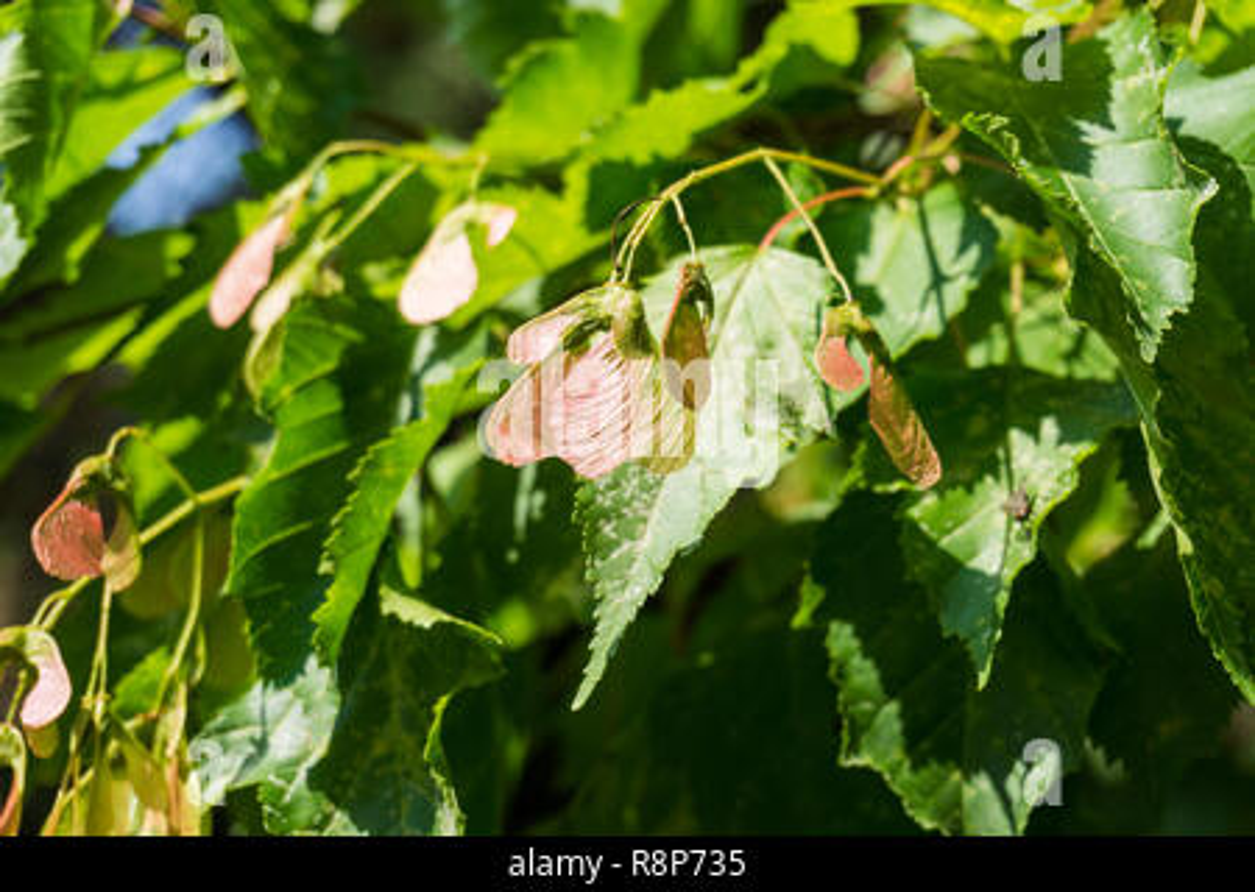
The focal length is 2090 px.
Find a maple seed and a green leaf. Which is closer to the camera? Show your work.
Maple seed: at (246, 271), depth ~ 32.5 cm
Green leaf: at (726, 430), depth ~ 28.0 cm
Compare the depths: 28.0 < 32.5
Answer: green leaf
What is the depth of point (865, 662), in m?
0.306
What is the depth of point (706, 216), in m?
0.325
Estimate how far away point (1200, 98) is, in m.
0.302
